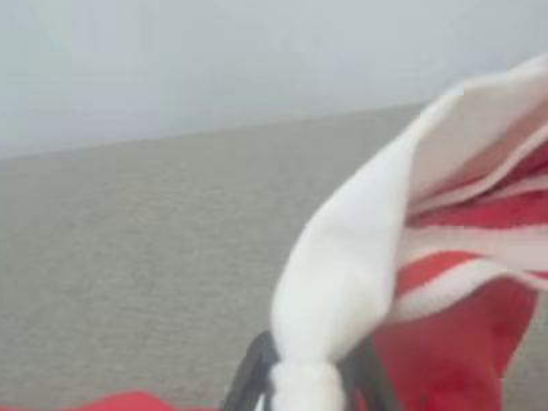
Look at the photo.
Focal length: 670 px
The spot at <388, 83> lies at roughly 594 millimetres from the camera.
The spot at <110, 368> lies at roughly 275 millimetres from the camera.
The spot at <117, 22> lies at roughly 634 millimetres from the camera.
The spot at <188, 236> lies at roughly 345 millimetres from the camera.
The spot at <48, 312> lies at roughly 316 millimetres from the camera.
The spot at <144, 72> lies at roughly 653 millimetres from the camera.
